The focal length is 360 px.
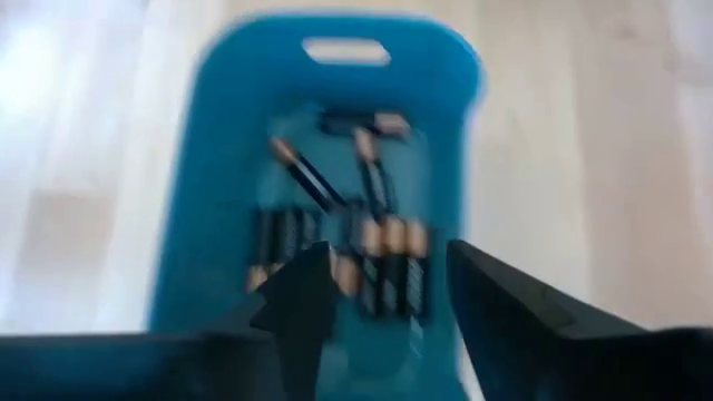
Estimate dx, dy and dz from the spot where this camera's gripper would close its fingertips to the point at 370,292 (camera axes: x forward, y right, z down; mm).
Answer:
(52, -4, 23)

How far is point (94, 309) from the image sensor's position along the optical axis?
0.587 ft

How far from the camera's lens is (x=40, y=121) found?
20.3cm

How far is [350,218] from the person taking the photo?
0.17 metres

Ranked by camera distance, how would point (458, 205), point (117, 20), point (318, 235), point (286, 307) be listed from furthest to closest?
point (117, 20) > point (318, 235) > point (458, 205) > point (286, 307)

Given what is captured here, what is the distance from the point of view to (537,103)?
0.605 ft

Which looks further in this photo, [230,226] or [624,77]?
[624,77]

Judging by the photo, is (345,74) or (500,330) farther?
(345,74)

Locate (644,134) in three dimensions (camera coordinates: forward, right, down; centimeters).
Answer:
(17.7, 14.3, -3.2)

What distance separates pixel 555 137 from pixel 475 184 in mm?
47

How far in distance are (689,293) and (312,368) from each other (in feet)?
0.59

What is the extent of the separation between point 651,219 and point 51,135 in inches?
12.36

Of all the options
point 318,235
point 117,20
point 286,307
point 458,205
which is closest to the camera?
point 286,307

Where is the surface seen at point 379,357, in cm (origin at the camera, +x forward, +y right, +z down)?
(16.2, 1.1, 7.1)

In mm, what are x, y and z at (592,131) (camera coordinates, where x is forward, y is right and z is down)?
(179, 118, -33)

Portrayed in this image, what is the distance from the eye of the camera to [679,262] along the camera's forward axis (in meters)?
0.16

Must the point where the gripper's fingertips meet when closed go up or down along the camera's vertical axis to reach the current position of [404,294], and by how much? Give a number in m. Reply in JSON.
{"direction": "down", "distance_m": 0.024}

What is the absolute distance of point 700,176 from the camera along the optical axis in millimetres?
171

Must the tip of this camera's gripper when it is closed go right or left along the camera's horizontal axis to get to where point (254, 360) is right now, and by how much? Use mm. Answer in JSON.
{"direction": "left", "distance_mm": 23}

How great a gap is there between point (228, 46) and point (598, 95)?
178mm

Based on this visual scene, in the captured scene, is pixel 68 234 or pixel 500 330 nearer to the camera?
pixel 500 330

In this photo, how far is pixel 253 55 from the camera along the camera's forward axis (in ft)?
0.47

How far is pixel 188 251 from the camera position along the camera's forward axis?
0.440 feet

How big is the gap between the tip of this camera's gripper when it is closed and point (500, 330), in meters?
0.04

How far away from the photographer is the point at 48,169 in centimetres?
19.6

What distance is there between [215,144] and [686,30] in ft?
0.79

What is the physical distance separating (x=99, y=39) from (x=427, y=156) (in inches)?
7.99
